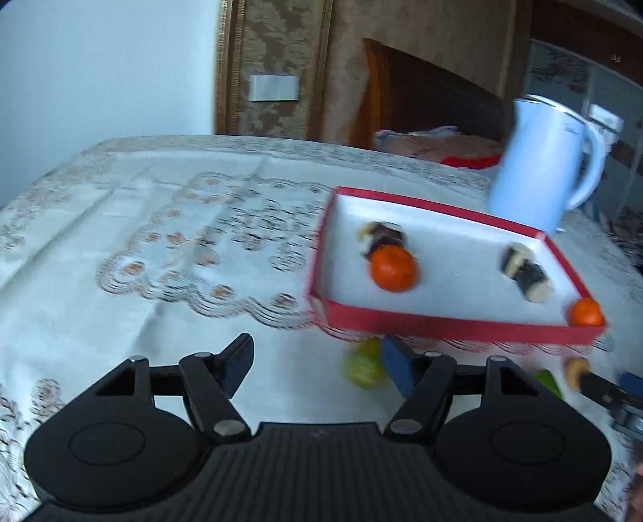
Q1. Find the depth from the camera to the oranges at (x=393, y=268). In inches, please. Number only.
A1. 9.7

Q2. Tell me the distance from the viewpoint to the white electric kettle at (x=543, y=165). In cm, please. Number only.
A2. 35.6

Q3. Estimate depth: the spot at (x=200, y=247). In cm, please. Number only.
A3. 28.2

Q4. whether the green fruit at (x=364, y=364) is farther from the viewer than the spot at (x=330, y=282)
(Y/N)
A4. N

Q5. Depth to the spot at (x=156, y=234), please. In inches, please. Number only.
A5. 11.7

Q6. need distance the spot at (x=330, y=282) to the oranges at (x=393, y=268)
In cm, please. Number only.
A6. 5.6

